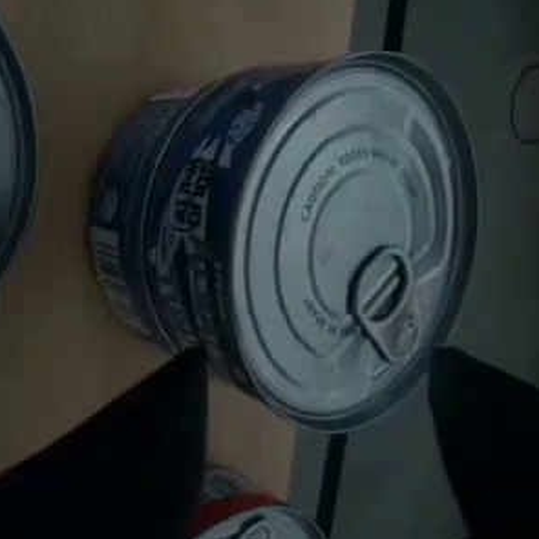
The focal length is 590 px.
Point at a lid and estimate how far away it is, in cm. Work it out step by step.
Pixel: (353, 242)
Edges: (329, 427), (376, 56)
Span in the image = sqrt((376 - 329)**2 + (427 - 56)**2) = 374 px
True span ~ 8.4 cm
Depth = focal length * true span / span in the image = 590 * 8.4 / 374 = 13.3 cm
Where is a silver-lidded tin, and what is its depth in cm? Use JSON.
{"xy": [300, 223], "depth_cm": 12.4}
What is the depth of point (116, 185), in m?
0.15
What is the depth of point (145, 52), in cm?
16.4
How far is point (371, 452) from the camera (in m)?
1.62
